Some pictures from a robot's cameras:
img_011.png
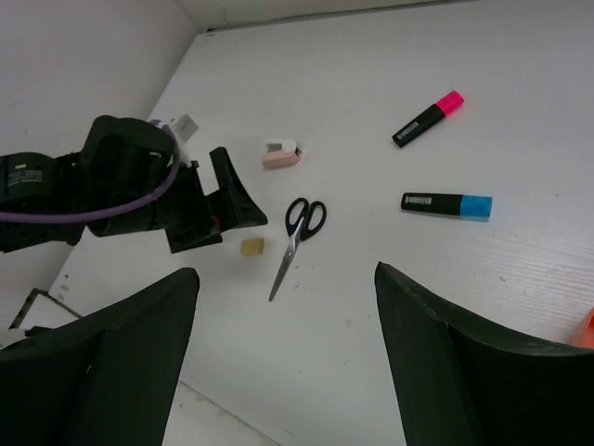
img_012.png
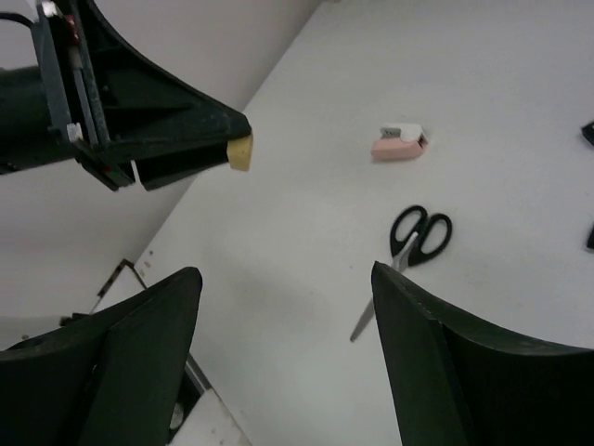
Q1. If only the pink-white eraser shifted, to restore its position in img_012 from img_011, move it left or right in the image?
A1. Right

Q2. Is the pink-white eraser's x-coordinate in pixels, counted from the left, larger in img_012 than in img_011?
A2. Yes

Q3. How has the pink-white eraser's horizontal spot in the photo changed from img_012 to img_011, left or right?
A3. Left

